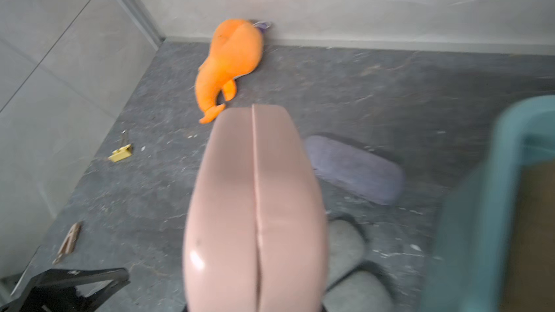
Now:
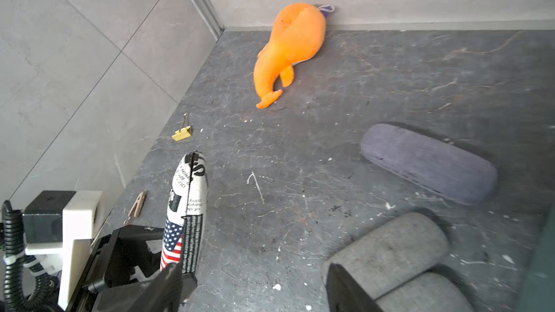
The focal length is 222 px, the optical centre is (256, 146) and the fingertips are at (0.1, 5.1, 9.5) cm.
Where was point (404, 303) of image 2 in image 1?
[338, 301]
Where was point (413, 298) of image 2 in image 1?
[345, 295]
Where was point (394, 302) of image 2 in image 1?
[330, 301]
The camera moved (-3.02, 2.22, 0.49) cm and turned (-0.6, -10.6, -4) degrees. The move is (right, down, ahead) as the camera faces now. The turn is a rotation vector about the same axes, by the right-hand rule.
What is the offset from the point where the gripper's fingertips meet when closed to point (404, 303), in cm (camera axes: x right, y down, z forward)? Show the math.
In image 1: (338, 301)
Lens distortion: small
Without the rotation = (338, 301) rotated by (0.6, 10.6, 4) degrees = (375, 318)
Parallax in x = 375 - 404 = -29 px
Pixels from centre = 375 - 256 = 119 px
Depth = (focal length · move right - pixels from centre · move ahead) / parallax = (222 · (-3.02) - 119 · 0.49) / (-29) = (-670.44 - 58.31) / (-29) = -728.75 / (-29) = 25.1 cm
Right of the camera ≈ 16.9 cm
Down from the camera ≈ 16.6 cm
From the fingertips = (right, down, depth) - fingertips = (16.9, 16.6, 25.1) - (0.1, 5.1, 9.5) = (16.8, 11.5, 15.6) cm
Would closing now pinch that exact spot? no
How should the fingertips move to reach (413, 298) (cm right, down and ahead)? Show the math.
In image 1: (345, 295)
Lens distortion: small
Without the rotation = (345, 295) rotated by (0.6, 10.6, 4) degrees = (384, 313)
Parallax in x = 384 - 413 = -29 px
Pixels from centre = 384 - 256 = 128 px
Depth = (focal length · move right - pixels from centre · move ahead) / parallax = (222 · (-3.02) - 128 · 0.49) / (-29) = (-670.44 - 62.72) / (-29) = -733.16 / (-29) = 25.3 cm
Right of the camera ≈ 18.0 cm
Down from the camera ≈ 16.2 cm
From the fingertips = (right, down, depth) - fingertips = (18.0, 16.2, 25.3) - (0.1, 5.1, 9.5) = (17.9, 11.1, 15.8) cm
Would closing now pinch that exact spot? no
